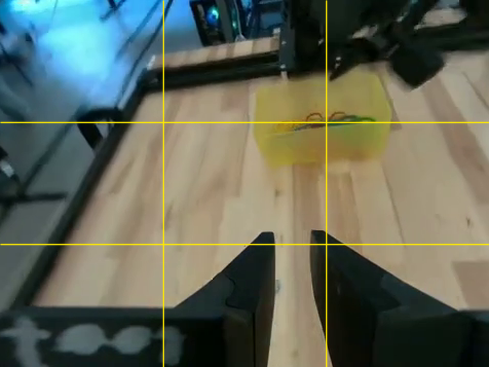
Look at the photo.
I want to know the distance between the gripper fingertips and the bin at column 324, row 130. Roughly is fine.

14 in

